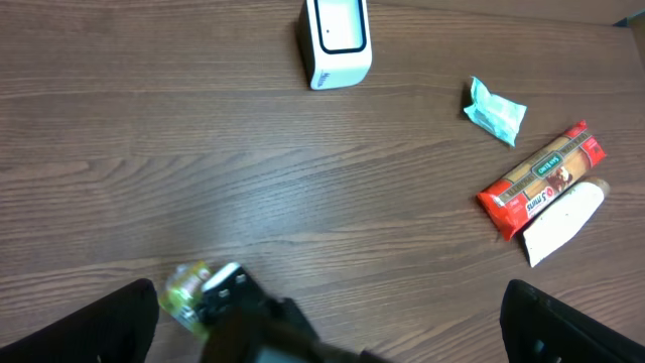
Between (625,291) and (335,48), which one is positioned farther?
(625,291)

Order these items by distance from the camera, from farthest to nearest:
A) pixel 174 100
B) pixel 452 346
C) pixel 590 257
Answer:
pixel 590 257, pixel 452 346, pixel 174 100

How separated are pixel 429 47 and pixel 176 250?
529 mm

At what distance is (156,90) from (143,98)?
0.020 meters

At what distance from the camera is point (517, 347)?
8.2 cm

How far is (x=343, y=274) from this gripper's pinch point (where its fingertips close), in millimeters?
376

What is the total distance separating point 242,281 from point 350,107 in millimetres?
317

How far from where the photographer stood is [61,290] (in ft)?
1.178

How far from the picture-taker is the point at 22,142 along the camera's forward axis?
376 mm

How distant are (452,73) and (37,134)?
2.048ft

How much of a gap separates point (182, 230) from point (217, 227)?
41mm

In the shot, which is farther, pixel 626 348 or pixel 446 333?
pixel 446 333

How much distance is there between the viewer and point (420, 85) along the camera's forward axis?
1.854 ft

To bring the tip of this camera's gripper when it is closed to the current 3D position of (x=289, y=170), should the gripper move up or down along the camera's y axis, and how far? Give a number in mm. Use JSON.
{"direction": "up", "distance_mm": 50}

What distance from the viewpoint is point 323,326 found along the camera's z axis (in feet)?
1.427

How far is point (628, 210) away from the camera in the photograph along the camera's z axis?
0.661 meters

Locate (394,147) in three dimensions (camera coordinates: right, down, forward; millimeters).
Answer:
(112, -56, 524)

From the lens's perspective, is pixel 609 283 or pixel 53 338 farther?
pixel 609 283

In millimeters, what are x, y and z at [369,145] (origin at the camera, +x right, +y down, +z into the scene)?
(70, -57, 511)

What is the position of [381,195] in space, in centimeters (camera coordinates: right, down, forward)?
(8.7, 1.9, 50.0)

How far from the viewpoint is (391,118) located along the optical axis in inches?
21.00

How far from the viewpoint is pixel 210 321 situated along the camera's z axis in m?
0.290

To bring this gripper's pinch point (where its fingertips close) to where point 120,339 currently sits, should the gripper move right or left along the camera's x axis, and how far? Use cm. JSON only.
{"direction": "left", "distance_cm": 4.9}

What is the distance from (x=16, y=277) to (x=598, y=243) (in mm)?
895

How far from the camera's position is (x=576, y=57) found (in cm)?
70.9

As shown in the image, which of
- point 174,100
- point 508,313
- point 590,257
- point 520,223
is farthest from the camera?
point 590,257

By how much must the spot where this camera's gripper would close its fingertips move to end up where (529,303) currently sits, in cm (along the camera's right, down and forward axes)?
(5.1, -0.5, -1.7)
